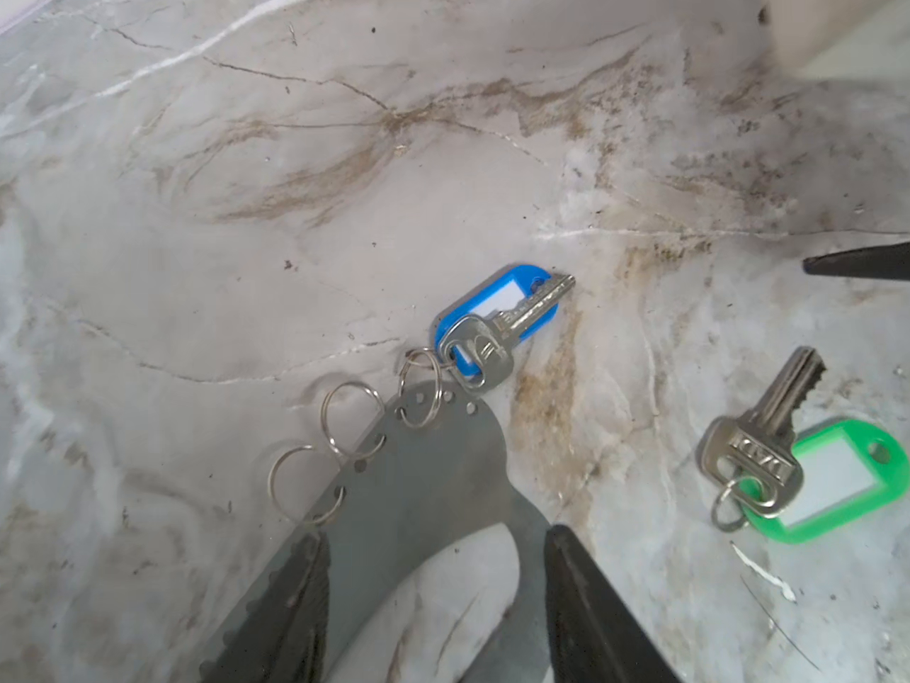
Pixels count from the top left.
Input: Should a planner that only sees the right half of the picture be able to grasp the green tag at (855, 465)?
Output: yes
Input: Is the green tag at (855, 465) more or less of a hazard to an arm working on the left side of the view than to one on the right?
Output: less
Input: Were the photo printed and hung upside down on a wall, which of the green tag at (855, 465) or the blue tag at (510, 285) would be seen nearer the ceiling?
Output: the green tag
